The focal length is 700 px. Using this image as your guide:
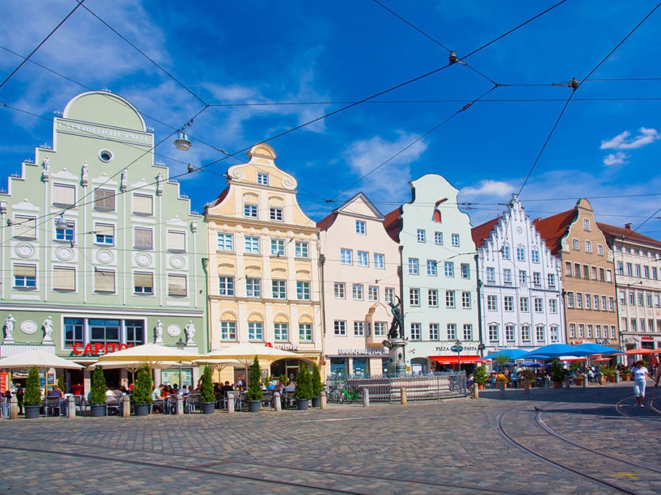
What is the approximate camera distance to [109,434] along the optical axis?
17737mm

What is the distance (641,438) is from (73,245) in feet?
97.9

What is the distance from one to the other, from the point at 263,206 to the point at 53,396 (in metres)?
19.6

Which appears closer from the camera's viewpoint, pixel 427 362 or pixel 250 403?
pixel 250 403

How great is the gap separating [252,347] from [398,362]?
769cm

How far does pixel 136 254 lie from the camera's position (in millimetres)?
38091

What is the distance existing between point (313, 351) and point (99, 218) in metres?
14.9

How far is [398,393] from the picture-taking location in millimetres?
29353

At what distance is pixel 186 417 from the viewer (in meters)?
24.2

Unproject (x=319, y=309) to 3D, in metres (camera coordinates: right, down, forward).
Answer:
(-0.68, 3.91, 43.64)

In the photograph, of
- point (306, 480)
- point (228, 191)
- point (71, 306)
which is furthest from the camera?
point (228, 191)

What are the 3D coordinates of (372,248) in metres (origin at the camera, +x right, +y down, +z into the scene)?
(2.85, 0.05, 47.18)

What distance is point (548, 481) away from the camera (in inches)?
374

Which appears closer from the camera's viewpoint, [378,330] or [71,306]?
[71,306]

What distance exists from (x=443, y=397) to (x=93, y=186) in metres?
21.2

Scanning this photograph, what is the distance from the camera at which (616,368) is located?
46.2 meters

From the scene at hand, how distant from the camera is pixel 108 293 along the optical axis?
36762mm

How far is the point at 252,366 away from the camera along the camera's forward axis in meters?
27.0

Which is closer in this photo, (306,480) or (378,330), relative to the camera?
(306,480)

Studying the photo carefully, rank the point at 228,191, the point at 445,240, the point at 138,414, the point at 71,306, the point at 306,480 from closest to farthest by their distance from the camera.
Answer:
the point at 306,480 → the point at 138,414 → the point at 71,306 → the point at 228,191 → the point at 445,240

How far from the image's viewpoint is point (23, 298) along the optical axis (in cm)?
3428

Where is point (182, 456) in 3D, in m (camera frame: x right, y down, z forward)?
(-2.76, 3.91, 13.04)

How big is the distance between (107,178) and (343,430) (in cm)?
2507
